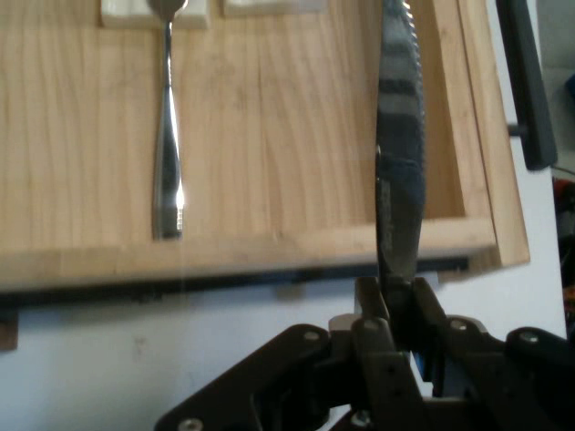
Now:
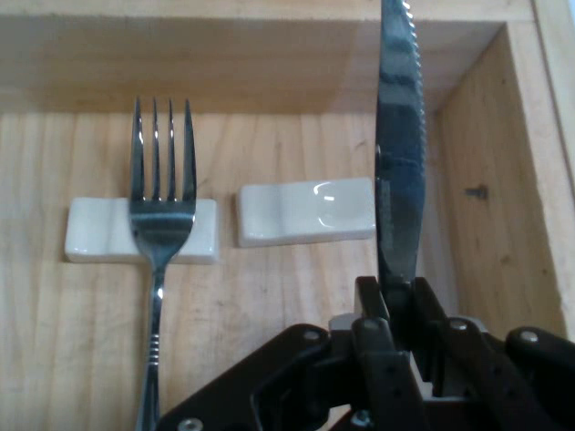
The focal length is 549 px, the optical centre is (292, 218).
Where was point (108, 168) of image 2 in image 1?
out of view
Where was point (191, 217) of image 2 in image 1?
out of view
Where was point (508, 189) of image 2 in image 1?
out of view
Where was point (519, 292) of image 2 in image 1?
[418, 19]
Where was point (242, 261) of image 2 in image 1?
[228, 28]
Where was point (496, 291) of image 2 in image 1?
hidden
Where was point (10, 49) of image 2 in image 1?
out of view
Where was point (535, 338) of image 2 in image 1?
on the gripper
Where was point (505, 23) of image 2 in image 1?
out of view
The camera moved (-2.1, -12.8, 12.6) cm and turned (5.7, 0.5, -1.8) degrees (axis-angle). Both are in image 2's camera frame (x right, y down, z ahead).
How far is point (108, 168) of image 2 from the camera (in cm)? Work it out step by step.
Match in image 1: out of view, so can't triangulate
Depth by eye ≈ 31.8 cm
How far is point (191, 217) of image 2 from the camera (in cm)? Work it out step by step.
Match in image 1: out of view, so can't triangulate
Depth by eye ≈ 28.7 cm
